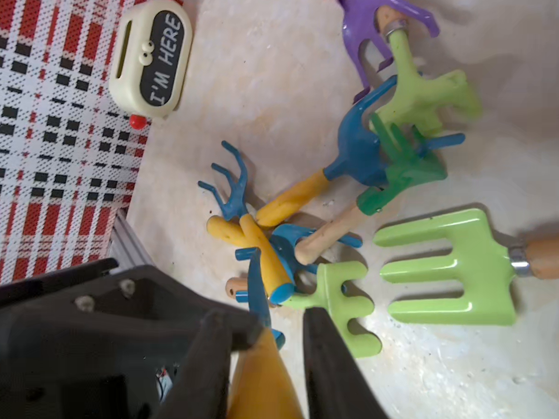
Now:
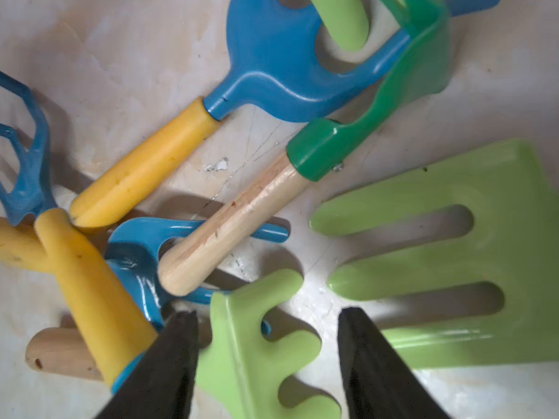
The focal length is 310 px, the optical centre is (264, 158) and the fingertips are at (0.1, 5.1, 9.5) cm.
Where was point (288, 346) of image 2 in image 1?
[355, 302]
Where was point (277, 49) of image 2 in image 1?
[360, 150]
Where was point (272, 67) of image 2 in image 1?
[357, 158]
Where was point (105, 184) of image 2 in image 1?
[272, 205]
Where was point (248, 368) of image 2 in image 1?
[333, 308]
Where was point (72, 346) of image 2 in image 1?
[248, 285]
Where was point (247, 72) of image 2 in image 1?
[345, 158]
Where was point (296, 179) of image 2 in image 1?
[360, 214]
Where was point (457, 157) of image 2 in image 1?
[446, 214]
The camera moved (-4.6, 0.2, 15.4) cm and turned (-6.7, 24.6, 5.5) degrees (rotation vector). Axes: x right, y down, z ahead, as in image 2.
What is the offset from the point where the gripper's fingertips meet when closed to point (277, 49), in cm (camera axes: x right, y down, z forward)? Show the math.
Same point in image 1: (360, 150)
Lens distortion: small
Without the rotation = (360, 150) rotated by (6.7, -24.6, -5.5) degrees = (221, 111)
Parallax in y = 111 − 49 = 62 px
Pixels from centre = 111 − 158 = -47 px
Depth = (focal length × move down − pixels from centre × move ahead) ÷ parallax = (310 × 0.2 − (-47) × 15.4) ÷ 62 = (62 − (-723.8)) ÷ 62 = 785.8 ÷ 62 = 12.7 cm
Right of the camera ≈ 0.5 cm
Down from the camera ≈ -4.2 cm
Offset = (right, down, depth) − fingertips = (0.5, -4.2, 12.7) − (0.1, 5.1, 9.5) = (0.4, -9.3, 3.2) cm
Would the fingertips close on that exact spot? no
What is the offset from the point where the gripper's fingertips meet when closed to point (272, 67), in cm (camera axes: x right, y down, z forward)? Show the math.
Same point in image 1: (357, 158)
Lens distortion: small
Without the rotation = (357, 158) rotated by (6.7, -24.6, -5.5) degrees = (219, 119)
Parallax in x = 219 − 272 = -53 px
Pixels from centre = 219 − 264 = -45 px
Depth = (focal length × move right − pixels from centre × move ahead) ÷ parallax = (310 × (-4.6) − (-45) × 15.4) ÷ (-53) = (-1426 − (-693)) ÷ (-53) = -733 ÷ (-53) = 13.8 cm
Right of the camera ≈ 0.4 cm
Down from the camera ≈ -3.8 cm
Offset = (right, down, depth) − fingertips = (0.4, -3.8, 13.8) − (0.1, 5.1, 9.5) = (0.3, -8.9, 4.3) cm
Would the fingertips close on that exact spot? no
